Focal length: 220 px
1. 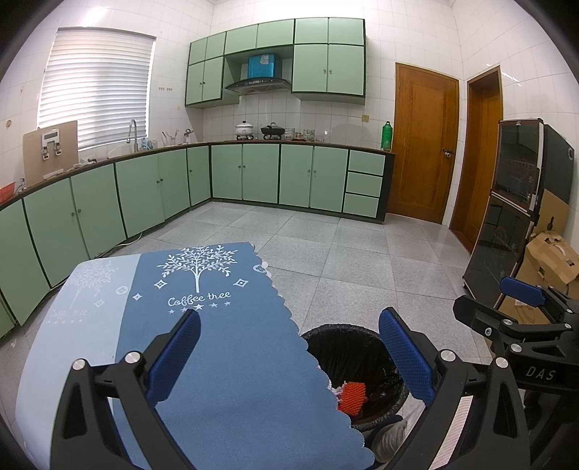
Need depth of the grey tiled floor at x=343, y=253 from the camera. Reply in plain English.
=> Looks like 1627 millimetres.
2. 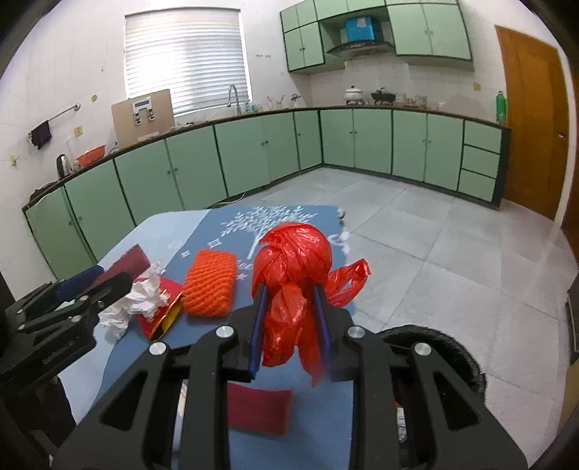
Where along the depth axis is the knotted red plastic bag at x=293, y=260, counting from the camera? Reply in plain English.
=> I'd say 117 millimetres.
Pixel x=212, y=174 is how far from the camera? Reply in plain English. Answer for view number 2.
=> Its depth is about 1753 millimetres.
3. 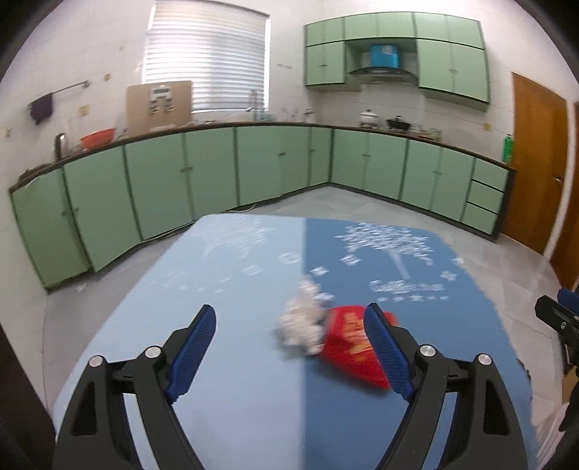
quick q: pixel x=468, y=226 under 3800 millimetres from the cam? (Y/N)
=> Y.
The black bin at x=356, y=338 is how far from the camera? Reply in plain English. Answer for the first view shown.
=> Around 607 millimetres.
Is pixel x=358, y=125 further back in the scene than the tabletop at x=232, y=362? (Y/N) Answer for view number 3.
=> Y.
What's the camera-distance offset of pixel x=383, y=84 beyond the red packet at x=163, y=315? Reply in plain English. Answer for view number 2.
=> Close to 1764 millimetres.
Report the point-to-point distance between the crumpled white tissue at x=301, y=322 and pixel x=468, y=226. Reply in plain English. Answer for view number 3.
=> My estimate is 2284 millimetres.
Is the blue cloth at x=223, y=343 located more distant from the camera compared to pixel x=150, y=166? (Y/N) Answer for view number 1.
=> N.
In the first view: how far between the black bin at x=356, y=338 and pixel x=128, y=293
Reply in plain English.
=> About 628 millimetres.
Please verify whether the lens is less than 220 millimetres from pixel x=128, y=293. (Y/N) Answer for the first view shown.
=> N.
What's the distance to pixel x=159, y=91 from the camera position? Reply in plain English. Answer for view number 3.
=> I'd estimate 1111 millimetres.
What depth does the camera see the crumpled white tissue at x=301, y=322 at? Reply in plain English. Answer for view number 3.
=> I'd estimate 214 millimetres.
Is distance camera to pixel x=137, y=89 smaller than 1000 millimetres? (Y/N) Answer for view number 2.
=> N.
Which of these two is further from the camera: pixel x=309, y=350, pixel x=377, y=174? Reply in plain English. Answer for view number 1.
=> I think pixel x=377, y=174.
